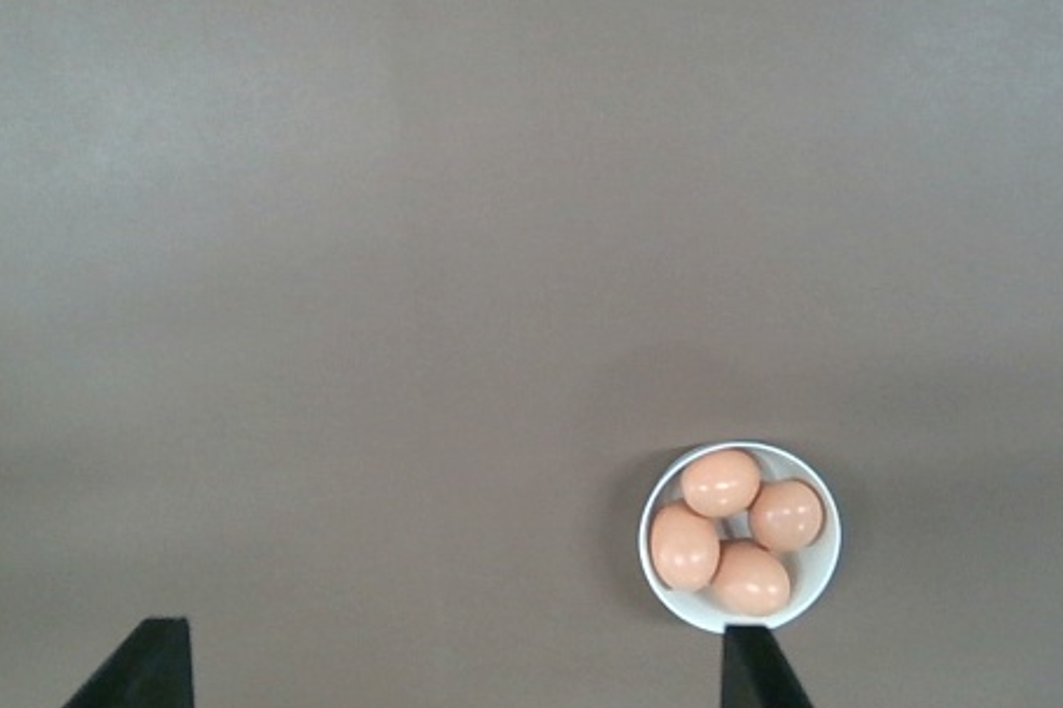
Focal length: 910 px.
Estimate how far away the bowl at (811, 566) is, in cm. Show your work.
Actual size ≈ 12.1 cm
Opposite edges: (638, 537), (839, 537)
Size in the image = 839 − 638 = 201 px
Depth = focal length × actual size ÷ size in the image = 910 × 12.1 ÷ 201 = 54.8 cm
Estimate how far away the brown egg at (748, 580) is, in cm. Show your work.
Actual size ≈ 4.1 cm
Opposite edges: (718, 570), (787, 593)
Size in the image = √((787 − 718)² + (593 − 570)²) = 73 px
Depth = focal length × actual size ÷ size in the image = 910 × 4.1 ÷ 73 = 51.1 cm
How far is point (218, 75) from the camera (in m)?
0.550
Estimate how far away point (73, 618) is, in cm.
59.6
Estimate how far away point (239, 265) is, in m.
0.564
